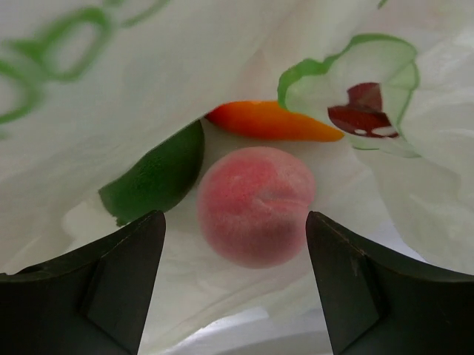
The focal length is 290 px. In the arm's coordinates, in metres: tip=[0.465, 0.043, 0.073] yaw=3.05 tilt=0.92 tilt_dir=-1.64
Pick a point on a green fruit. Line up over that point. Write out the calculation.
Green fruit: pixel (158, 181)
Going straight down, the gripper lands at: (234, 215)
Gap right in the image ≈ -0.047 m
Gap up in the image ≈ 0.019 m
Image right, in the arm's axes = (cos(yaw), sin(yaw)) = (cos(3.05), sin(3.05)) = (-0.996, 0.091)
Image up, in the arm's axes = (-sin(yaw), cos(yaw)) = (-0.091, -0.996)
Move = gap right × image right + gap up × image up = -0.047 × (-0.996, 0.091) + 0.019 × (-0.091, -0.996) = (0.045, -0.023) m
Goal = tip + move = (0.465, 0.043) + (0.045, -0.023) = (0.510, 0.020) m
Length of the move = √(0.045² + (-0.023)²) = 0.051 m
Lined up to begin with (within 0.02 m)? 0.051 ≥ 0.02, so no
